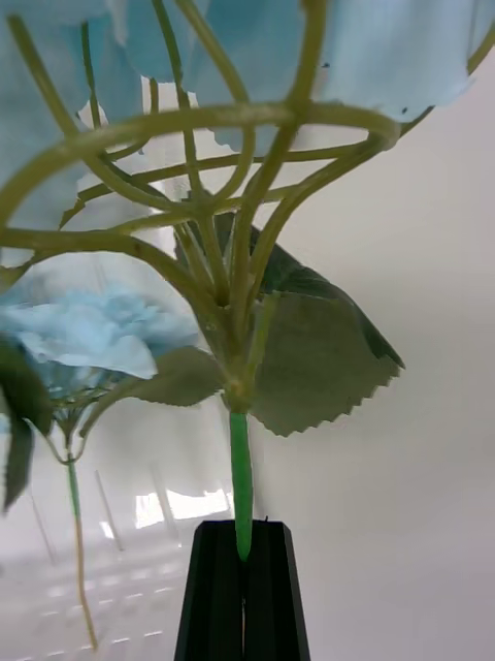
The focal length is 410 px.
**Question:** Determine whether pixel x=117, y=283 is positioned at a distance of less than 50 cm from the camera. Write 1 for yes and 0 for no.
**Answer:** 1

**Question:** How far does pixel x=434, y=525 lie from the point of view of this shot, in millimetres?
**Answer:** It's 345 mm away.

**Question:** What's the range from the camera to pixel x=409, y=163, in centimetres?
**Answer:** Around 31.0 cm.

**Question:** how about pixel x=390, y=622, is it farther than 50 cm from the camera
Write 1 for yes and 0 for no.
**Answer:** 0

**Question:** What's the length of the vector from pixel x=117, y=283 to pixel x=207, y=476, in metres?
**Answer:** Just about 0.173 m.

